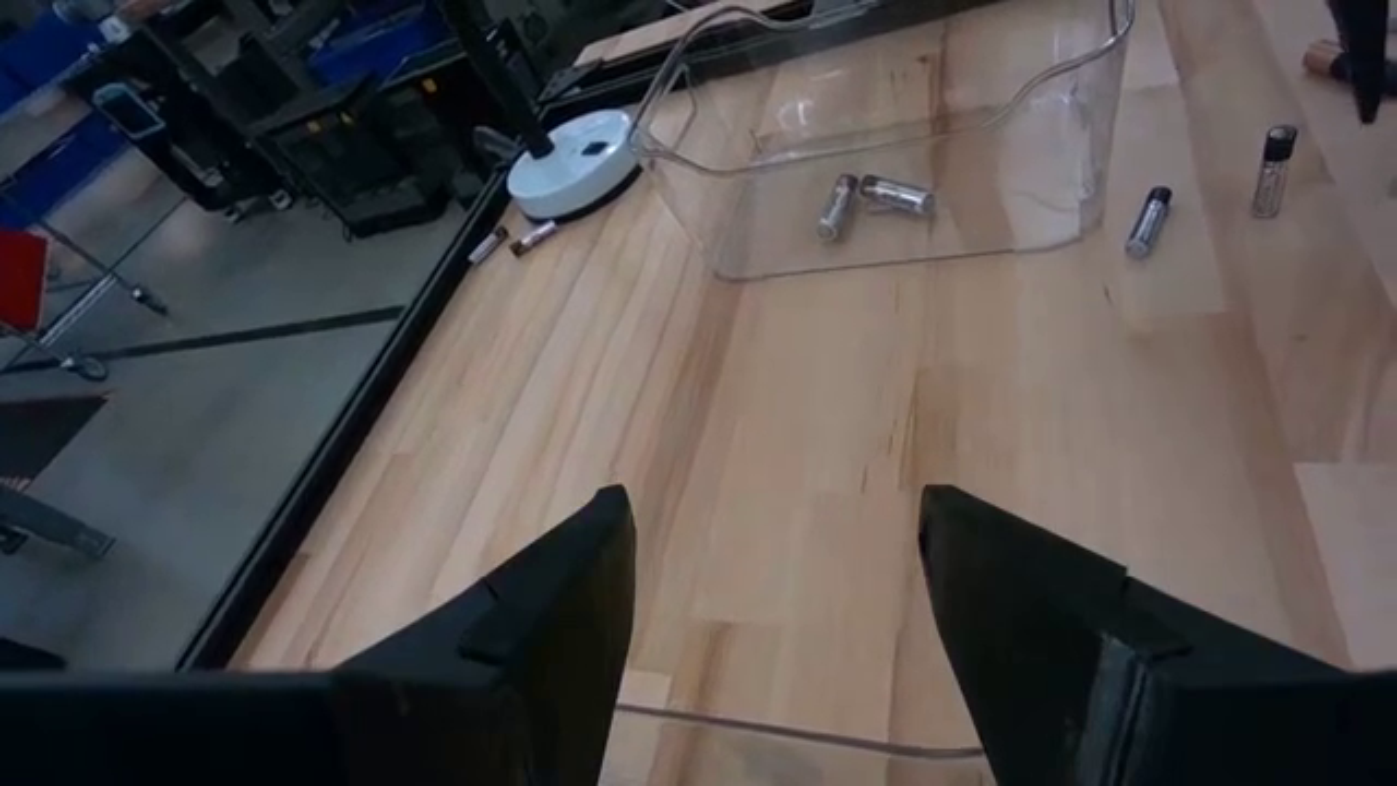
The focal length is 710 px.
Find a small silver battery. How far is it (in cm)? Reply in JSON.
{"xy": [885, 193], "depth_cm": 36.8}
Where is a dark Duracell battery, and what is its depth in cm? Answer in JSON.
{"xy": [1282, 134], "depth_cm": 30.5}
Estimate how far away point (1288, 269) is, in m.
0.311
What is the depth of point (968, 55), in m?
0.517
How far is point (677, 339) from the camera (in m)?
0.444
